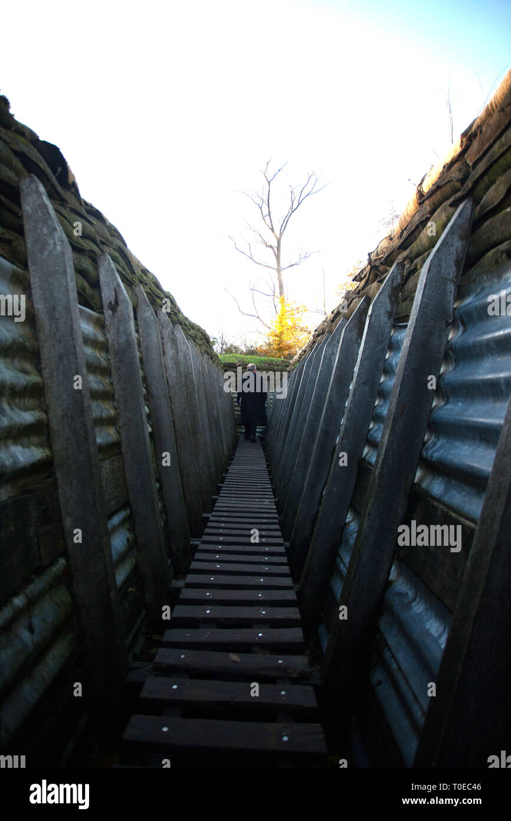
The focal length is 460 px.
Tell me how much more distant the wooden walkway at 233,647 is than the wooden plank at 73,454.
The distance from the camera to the wooden walkway at 233,647 exceeds that to the wooden plank at 73,454 by 0.51 m.
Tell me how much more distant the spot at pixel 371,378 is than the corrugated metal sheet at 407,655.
The distance from the camera to the spot at pixel 371,378 exceeds that to the corrugated metal sheet at 407,655 by 0.75 m.
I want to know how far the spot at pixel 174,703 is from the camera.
The spot at pixel 174,703 appears at a camera distance of 1.85 m.
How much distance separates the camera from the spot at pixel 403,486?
As far as I can tell, the spot at pixel 403,486 is 1.69 m from the camera.
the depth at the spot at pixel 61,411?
In camera coordinates, the spot at pixel 61,411 has a depth of 1.69 m.
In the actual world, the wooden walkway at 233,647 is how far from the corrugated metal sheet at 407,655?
The estimated distance from the corrugated metal sheet at 407,655 to the wooden walkway at 233,647 is 1.00 m.
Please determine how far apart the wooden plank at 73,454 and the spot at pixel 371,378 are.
Measured in 3D, the distance from the wooden plank at 73,454 to the spot at pixel 371,378 is 1.42 m.
